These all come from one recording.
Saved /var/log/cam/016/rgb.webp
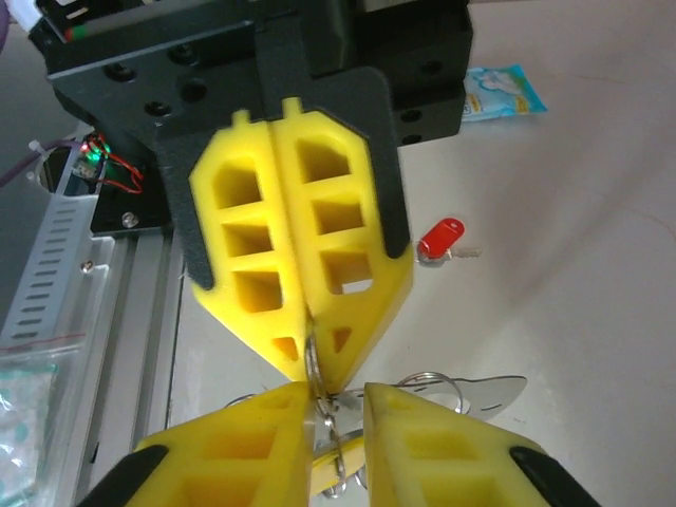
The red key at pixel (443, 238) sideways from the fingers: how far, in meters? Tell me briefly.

It's 0.085 m to the right.

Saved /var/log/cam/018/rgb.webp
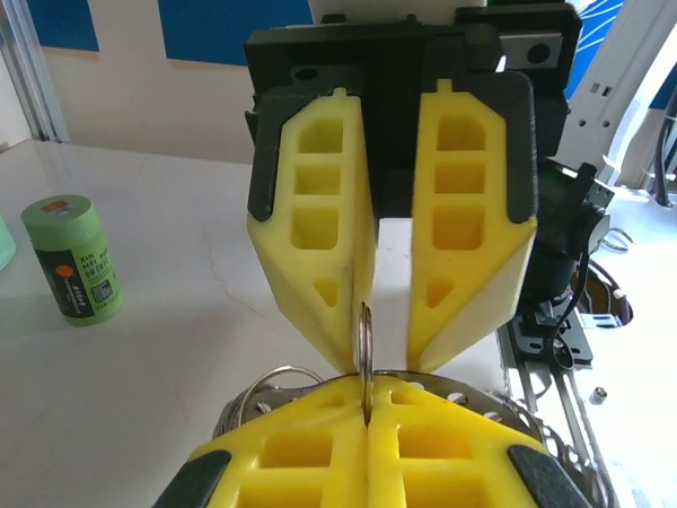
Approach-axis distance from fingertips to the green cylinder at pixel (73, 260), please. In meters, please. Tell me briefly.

About 0.241 m, forward only.

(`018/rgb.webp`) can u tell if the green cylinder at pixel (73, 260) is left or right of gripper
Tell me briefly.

From what I can see, left.

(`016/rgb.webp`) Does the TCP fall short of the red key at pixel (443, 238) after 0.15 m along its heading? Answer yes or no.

Yes

